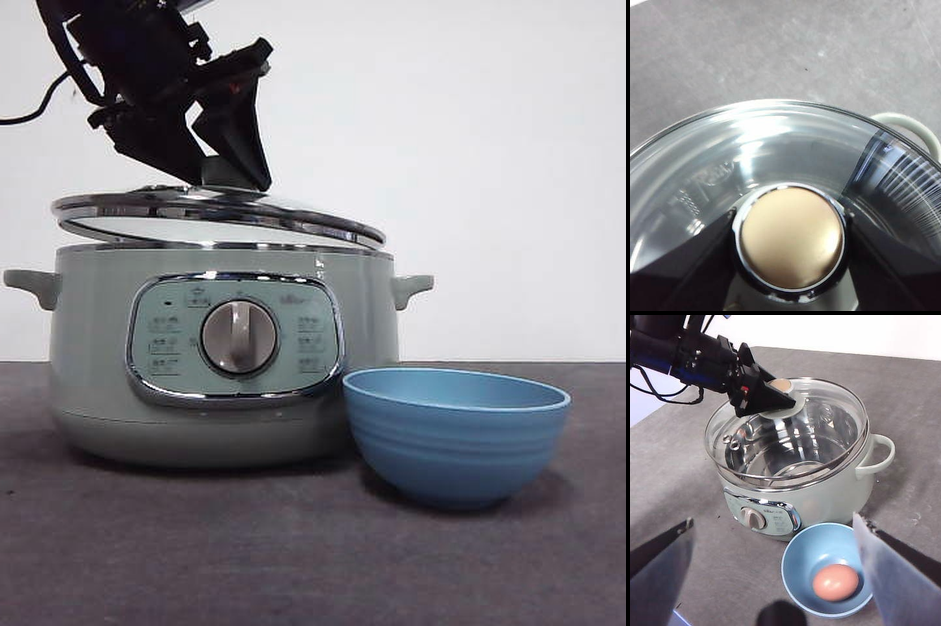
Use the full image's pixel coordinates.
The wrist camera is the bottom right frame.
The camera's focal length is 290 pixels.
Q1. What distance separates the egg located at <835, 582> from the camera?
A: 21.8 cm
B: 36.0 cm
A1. B

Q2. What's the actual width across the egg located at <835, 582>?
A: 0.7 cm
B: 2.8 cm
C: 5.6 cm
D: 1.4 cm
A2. C

